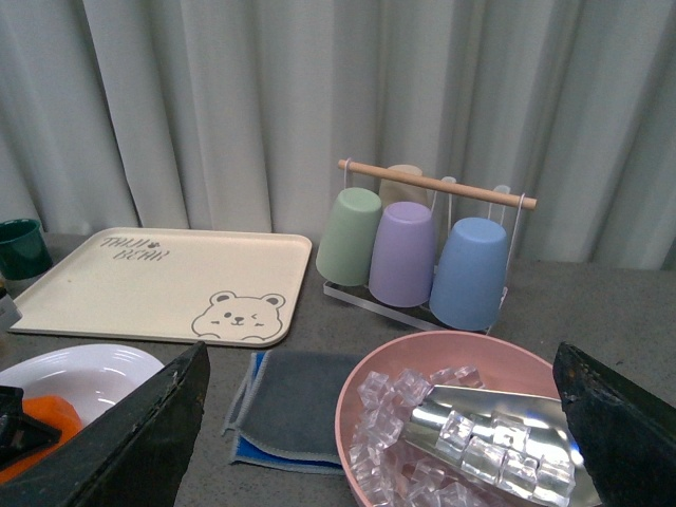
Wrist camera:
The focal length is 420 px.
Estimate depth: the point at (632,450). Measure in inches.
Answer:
3.0 in
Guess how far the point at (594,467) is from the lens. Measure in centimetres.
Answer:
8.7 cm
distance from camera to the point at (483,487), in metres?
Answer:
0.282 m
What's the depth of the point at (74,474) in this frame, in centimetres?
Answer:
6.1 cm
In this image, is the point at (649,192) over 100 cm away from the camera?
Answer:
No
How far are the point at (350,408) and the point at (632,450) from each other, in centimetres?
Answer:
26.7 cm
